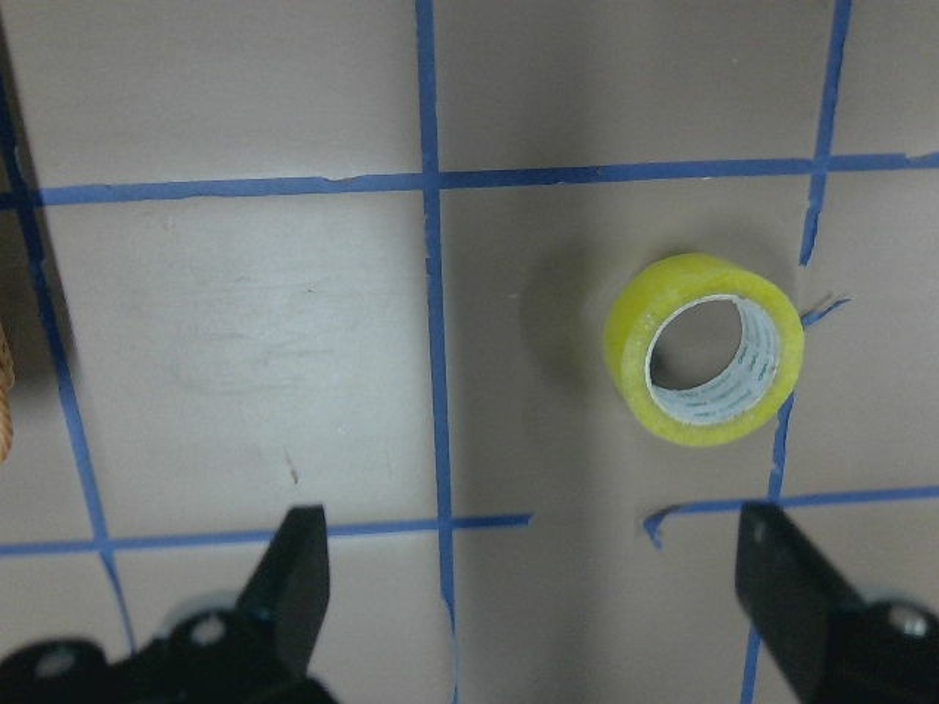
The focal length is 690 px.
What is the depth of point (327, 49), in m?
0.380
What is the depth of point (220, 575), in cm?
49.1
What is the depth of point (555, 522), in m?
0.494
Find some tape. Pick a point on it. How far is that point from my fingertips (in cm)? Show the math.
Where the fingertips would meet: at (530, 516), depth ≈ 15.9 cm
Tape: at (719, 411), depth ≈ 43.2 cm
Ahead = object depth - fingertip depth = 43.2 - 15.9 = 27.3 cm
Right of the fingertips ≈ 13.8 cm
Down from the fingertips ≈ 0.0 cm
Total distance = √(ahead² + right² + down²) = √(27.3² + 13.8² + 0.0²) = 30.6 cm
